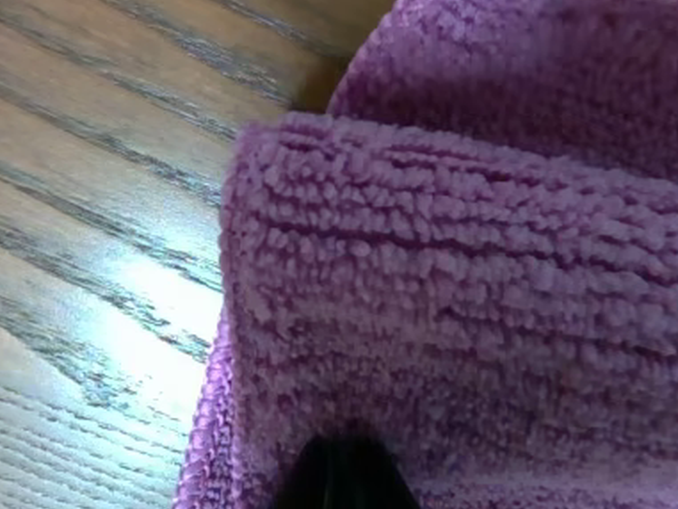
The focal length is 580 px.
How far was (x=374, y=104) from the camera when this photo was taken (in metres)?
0.083

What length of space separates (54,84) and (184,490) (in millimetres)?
71

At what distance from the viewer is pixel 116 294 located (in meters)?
0.097

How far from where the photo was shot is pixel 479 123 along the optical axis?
8.4 centimetres

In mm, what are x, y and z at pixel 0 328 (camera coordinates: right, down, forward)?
(-59, 13, 100)

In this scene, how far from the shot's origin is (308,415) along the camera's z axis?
8.4 cm

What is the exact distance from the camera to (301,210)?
2.99 inches

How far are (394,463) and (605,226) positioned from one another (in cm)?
4.6

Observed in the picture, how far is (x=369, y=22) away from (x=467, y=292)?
4.1cm

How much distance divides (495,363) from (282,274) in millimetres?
31

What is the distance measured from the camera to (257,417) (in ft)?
0.280

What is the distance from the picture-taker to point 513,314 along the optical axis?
7.6 cm

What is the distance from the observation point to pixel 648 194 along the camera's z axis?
7.9 centimetres

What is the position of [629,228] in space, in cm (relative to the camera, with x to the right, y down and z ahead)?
(3.9, -0.3, 7.7)

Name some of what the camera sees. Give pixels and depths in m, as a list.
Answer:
- cloth (568, 264): 0.076 m
